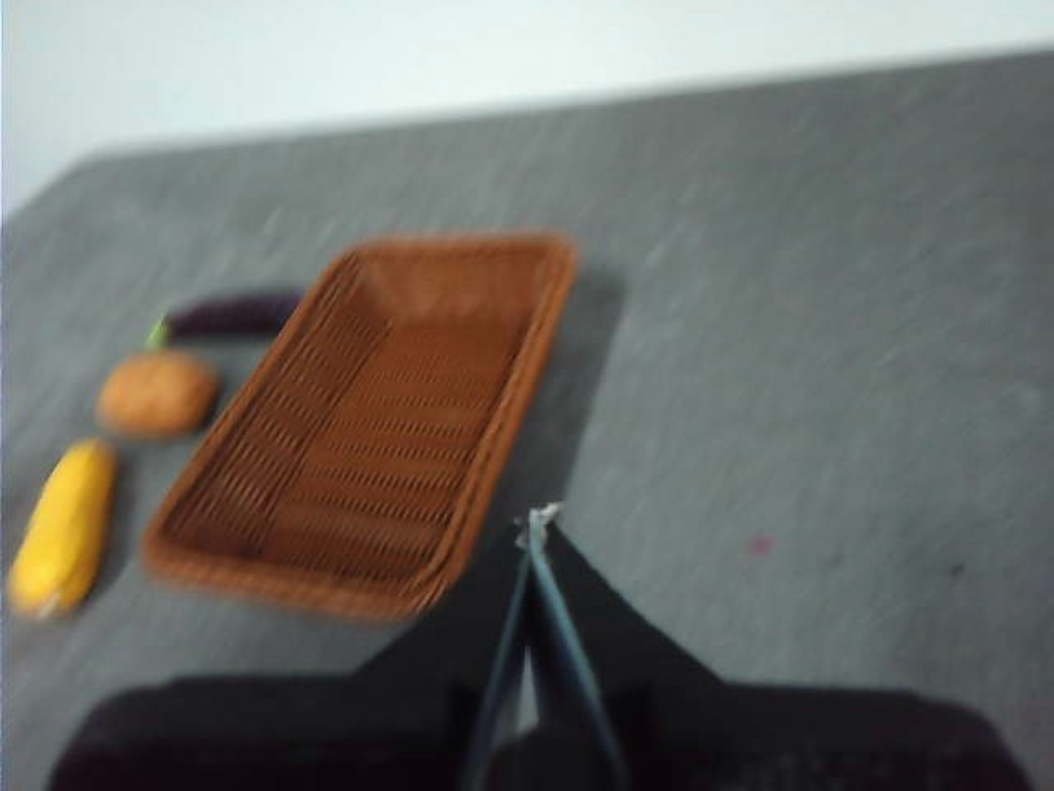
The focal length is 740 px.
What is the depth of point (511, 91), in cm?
76.1
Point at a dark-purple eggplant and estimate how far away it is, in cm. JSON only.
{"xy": [223, 315], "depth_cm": 59.7}
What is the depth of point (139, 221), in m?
0.79
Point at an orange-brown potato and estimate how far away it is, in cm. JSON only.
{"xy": [157, 396], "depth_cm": 51.9}
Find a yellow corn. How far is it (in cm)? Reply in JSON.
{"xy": [63, 526], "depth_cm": 46.4}
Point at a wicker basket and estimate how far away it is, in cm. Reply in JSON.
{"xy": [371, 419], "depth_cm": 50.1}
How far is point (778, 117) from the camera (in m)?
0.64
